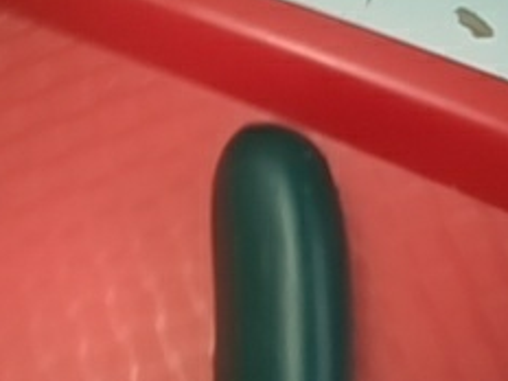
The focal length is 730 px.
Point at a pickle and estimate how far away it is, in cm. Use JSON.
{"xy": [279, 338], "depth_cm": 12.6}
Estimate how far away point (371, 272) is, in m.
0.142
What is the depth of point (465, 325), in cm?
13.8
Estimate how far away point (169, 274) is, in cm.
14.8
